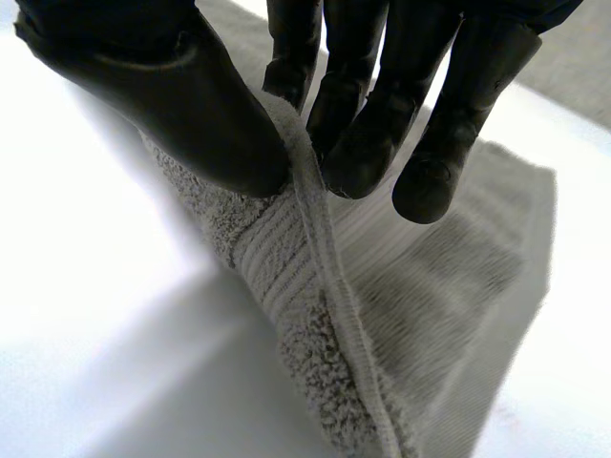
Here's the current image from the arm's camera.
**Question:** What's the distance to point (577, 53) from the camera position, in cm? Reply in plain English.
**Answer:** Point (577, 53) is at a depth of 59.0 cm.

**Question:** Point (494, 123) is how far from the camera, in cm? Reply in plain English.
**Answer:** From the lens, point (494, 123) is about 45.9 cm away.

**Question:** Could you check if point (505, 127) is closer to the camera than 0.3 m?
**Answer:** No

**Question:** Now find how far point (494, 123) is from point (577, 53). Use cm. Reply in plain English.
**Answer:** As the crow flies, point (577, 53) to point (494, 123) is 28.0 cm.

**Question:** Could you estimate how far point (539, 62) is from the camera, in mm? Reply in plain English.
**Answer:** From where the picture was taken, point (539, 62) is about 620 mm away.

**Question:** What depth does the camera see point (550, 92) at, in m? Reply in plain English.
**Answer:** The z-distance from the camera to point (550, 92) is 0.630 m.

